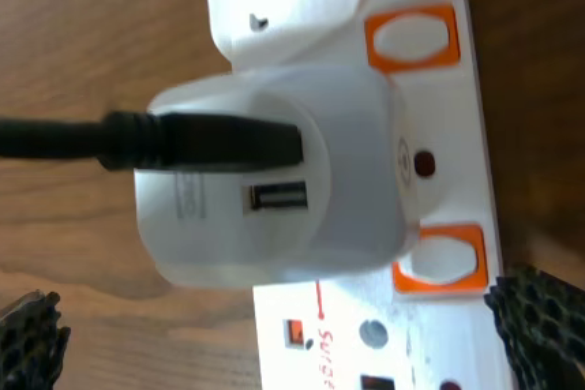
How far apart are the fingertips and the strip at 401,356?
about 41 mm
If I wanted my jaws lined up with the white adapter at 278,207, how far would I slide sideways?
4 mm to the right
In the image, to point at the white adapter at 278,207, up or down for the end effector?
up
